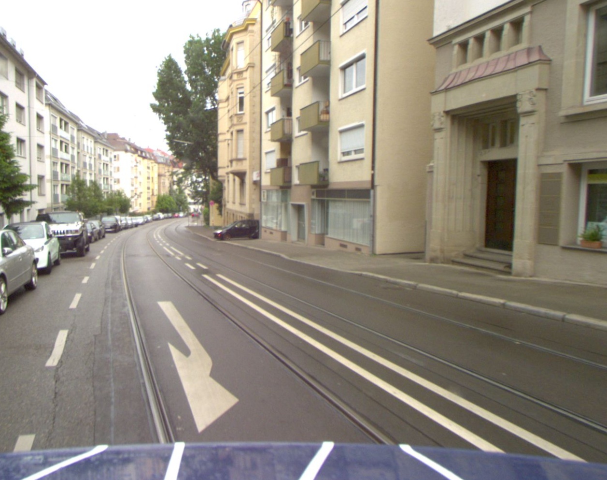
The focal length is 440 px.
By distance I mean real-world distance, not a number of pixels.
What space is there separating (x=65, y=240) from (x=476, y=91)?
14122mm

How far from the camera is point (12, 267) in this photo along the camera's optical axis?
6999 mm

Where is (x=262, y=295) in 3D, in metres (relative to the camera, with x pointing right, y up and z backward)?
(-0.95, -1.17, -9.45)

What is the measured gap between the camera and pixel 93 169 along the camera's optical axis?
2693 inches

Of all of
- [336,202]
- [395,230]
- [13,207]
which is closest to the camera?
[395,230]

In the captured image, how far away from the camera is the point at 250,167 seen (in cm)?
3344

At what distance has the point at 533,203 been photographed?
37.4 feet

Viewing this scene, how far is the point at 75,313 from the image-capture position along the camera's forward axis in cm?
699

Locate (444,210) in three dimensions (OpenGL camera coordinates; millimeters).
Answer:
(3612, 827, -13744)

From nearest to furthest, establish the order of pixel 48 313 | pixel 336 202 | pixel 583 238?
pixel 48 313, pixel 583 238, pixel 336 202

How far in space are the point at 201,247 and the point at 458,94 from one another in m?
14.4

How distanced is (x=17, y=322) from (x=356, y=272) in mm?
9187

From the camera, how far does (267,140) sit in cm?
2901

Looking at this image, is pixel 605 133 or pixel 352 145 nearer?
pixel 605 133

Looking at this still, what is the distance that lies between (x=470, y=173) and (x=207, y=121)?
3812 cm

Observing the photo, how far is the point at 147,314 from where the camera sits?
275 inches

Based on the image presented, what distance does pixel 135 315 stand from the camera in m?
6.96

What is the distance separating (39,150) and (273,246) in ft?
86.6

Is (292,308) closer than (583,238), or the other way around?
(292,308)

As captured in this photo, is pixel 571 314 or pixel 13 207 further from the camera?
pixel 13 207

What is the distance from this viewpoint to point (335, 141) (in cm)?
2012

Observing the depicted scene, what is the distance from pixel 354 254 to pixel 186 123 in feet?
112

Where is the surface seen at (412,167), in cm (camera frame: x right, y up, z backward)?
(359, 263, -1751)
